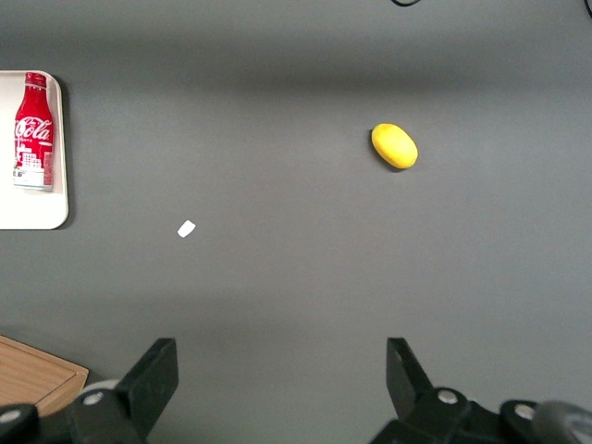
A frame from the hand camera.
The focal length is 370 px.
In camera coordinates, the point at (229, 202) has a depth of 580 mm.
Relative to the camera, the point at (72, 252) sits at a depth of 587 mm.
From where the picture was taken, the point at (199, 399) is about 626 mm away.
The point at (420, 357) has a depth from the camera of 660 mm.
distance from the point at (72, 252) to the point at (199, 399) is roughly 319 mm
The z-distance from the camera to the point at (530, 262) is 603 mm.
From where the picture was taken, the point at (184, 389) is about 645 mm away.
